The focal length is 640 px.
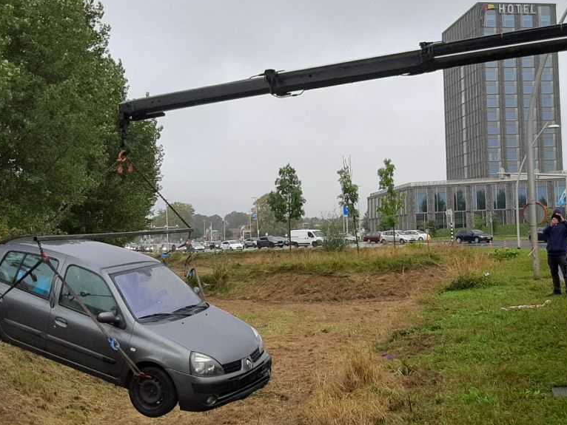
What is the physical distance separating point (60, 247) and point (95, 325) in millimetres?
703

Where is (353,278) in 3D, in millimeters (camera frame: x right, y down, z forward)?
(2550, 2383, 22954)

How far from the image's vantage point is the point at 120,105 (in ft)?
24.0

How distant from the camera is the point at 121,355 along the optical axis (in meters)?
4.17

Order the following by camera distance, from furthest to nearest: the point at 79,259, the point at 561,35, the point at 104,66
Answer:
the point at 104,66, the point at 561,35, the point at 79,259

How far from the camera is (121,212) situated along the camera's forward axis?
79.4ft

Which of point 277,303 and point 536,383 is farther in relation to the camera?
point 277,303

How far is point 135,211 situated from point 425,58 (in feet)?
64.7

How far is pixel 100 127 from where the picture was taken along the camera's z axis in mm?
12416

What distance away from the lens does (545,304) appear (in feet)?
39.8

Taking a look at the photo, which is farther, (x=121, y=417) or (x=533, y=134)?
(x=533, y=134)

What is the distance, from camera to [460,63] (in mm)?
6433

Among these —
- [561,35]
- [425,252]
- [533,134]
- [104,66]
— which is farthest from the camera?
[425,252]

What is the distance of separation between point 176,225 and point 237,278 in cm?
1675

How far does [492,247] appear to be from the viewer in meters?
39.4

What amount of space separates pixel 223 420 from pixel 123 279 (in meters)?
4.86

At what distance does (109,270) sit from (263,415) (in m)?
4.81

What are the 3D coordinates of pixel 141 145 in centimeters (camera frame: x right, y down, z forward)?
(-549, -261, 2585)

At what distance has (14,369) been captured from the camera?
9329 millimetres

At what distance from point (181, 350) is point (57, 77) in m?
8.67

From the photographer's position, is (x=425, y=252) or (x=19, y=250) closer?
(x=19, y=250)

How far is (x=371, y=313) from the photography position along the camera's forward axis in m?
16.9

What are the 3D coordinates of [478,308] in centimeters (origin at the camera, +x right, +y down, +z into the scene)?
(406, 201, 1295)
